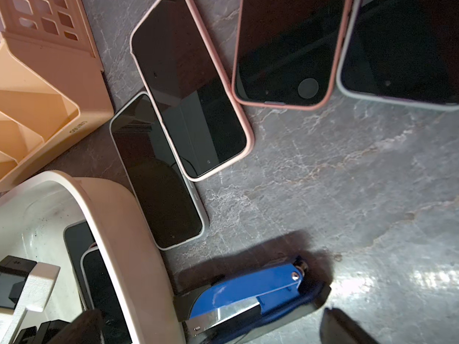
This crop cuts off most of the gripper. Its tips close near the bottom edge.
Query: Is the gripper's aim off the blue stapler seen at <245, 293> by no more than 40mm?
[1] No
[2] Yes
Result: [1]
Query: fingertips to the blue stapler seen at <245, 293>, forward component along the gripper's axis only?
[1] 48mm
[2] 26mm
[3] 87mm
Result: [3]
